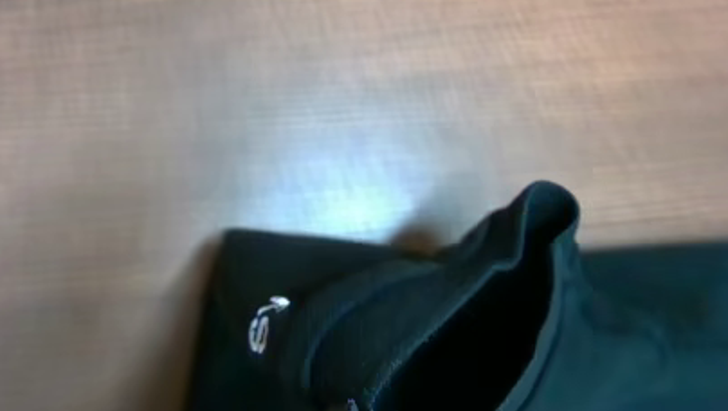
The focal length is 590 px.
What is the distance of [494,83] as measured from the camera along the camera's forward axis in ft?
0.93

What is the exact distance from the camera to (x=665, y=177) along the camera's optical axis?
29.9 centimetres

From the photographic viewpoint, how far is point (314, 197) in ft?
0.83

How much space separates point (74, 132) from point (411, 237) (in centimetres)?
14.7

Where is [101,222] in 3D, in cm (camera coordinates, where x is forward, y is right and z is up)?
(23.3, -10.5, -0.7)

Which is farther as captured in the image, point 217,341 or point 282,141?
point 282,141

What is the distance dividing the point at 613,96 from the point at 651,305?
0.348 ft

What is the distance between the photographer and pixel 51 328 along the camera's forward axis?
22.3 cm

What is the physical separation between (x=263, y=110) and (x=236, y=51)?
28mm

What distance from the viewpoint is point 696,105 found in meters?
0.31

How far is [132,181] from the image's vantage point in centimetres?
23.8

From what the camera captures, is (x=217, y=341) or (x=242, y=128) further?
(x=242, y=128)

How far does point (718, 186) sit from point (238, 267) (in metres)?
0.25

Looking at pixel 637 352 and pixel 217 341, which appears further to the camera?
pixel 637 352

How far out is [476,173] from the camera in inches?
10.79

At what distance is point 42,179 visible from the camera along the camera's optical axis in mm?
230

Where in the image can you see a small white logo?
(260,325)

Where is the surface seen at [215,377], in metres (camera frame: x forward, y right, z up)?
(0.226, -0.058, -0.067)
